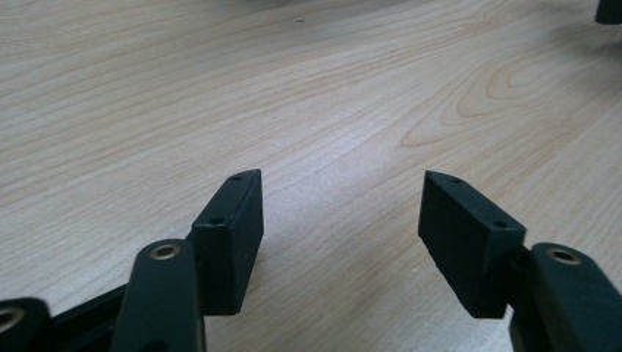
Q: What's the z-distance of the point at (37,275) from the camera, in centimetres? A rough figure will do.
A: About 10 cm from the camera.
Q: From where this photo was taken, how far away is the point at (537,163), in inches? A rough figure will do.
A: Maybe 6 in.
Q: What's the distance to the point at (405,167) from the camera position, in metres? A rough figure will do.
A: About 0.15 m from the camera.
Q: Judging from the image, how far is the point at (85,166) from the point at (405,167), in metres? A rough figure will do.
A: The distance is about 0.13 m.
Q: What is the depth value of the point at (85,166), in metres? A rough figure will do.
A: I'd say 0.12 m.
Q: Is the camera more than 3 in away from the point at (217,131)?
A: yes
